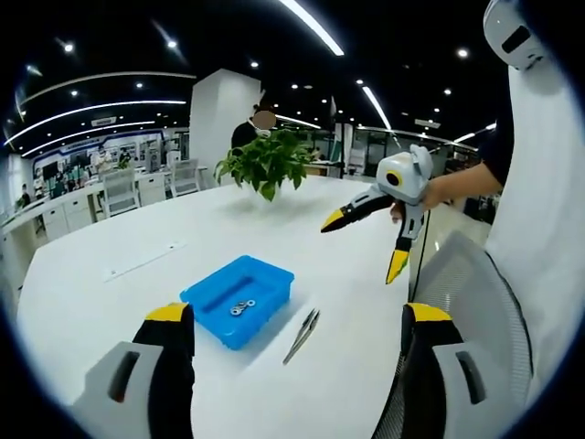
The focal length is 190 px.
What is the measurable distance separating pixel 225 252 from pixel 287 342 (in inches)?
11.91

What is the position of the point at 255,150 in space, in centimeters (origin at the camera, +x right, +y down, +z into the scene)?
(-16.4, -27.8, 72.5)

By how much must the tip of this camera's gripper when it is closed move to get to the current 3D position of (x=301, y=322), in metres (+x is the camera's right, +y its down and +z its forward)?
(0.004, 0.108, 0.167)

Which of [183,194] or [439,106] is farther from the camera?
[439,106]

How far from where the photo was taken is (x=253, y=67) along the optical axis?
282.0 centimetres

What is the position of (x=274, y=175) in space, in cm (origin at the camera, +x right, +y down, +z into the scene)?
(-8.3, -16.9, 71.1)

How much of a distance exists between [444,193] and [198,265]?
53.3 cm

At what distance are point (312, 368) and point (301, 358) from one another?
0.02m

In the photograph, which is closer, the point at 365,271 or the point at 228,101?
the point at 365,271

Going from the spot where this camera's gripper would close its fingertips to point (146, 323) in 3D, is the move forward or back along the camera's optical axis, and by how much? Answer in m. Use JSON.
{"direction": "back", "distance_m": 0.056}

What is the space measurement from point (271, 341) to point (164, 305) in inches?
8.31

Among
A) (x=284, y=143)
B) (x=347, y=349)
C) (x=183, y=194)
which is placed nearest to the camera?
(x=347, y=349)

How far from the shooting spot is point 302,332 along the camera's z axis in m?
0.26

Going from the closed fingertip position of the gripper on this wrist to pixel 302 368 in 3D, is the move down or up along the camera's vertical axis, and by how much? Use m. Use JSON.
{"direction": "down", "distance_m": 0.138}

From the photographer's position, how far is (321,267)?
0.44m

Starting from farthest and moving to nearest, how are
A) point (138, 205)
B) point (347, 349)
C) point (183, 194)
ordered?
point (183, 194), point (138, 205), point (347, 349)

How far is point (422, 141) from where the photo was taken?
4.51m

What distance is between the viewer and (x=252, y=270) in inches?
14.67

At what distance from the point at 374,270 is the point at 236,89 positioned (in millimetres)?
3756

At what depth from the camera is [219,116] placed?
2.79 metres

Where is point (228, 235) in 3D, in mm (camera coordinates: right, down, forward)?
(-209, 48, 571)

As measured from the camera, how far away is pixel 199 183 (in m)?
2.84

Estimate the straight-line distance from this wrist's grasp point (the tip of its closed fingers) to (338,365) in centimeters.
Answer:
17.3

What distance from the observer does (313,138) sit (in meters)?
5.29

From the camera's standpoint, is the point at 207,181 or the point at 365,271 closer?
the point at 365,271

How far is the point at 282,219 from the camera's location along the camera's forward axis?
0.72 m

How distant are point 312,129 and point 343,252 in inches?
212.03
